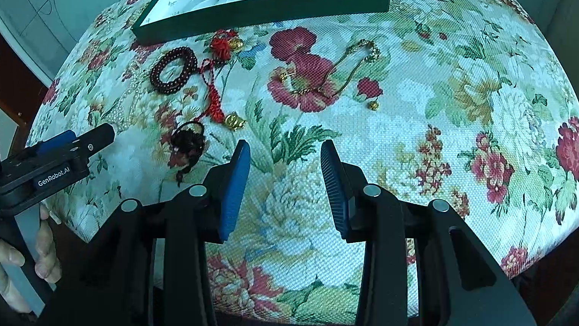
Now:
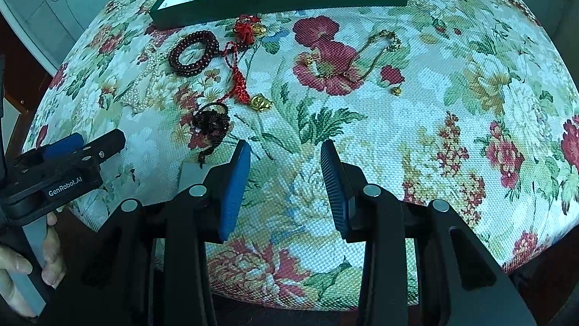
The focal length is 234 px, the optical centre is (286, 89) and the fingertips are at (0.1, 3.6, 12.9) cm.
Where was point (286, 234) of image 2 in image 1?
[259, 252]
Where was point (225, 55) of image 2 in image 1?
[202, 73]
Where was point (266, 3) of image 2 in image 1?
[248, 15]
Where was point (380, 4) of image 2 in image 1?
[360, 11]
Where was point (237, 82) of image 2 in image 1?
[212, 100]
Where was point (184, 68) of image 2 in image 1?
[164, 86]
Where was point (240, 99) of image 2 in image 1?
[215, 117]
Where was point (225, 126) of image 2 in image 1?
[201, 145]
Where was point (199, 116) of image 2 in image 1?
[177, 135]
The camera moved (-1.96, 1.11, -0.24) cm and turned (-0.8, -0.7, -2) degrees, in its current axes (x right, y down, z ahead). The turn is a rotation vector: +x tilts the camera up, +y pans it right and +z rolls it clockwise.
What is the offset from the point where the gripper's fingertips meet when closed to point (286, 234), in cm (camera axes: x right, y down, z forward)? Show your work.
Same point in image 1: (259, 252)
Lens distortion: too large to triangulate
Depth by eye: about 12.6 cm
Right of the camera: about 0.0 cm
Down from the camera: about 9.1 cm
From the fingertips = (right, down, depth) - fingertips = (0.0, 9.1, 12.6) - (0.1, 3.6, 12.9) = (-0.1, 5.5, -0.3) cm
Would closing now pinch that exact spot? no
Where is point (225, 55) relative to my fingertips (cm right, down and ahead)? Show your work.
Same point in image 1: (202, 73)
Lens distortion: too large to triangulate
Depth by eye: about 22.3 cm
Right of the camera: about -6.0 cm
Down from the camera: about -3.3 cm
From the fingertips = (right, down, depth) - fingertips = (-6.0, -3.3, 22.3) - (0.1, 3.6, 12.9) = (-6.1, -6.9, 9.4) cm
Would closing now pinch that exact spot? no
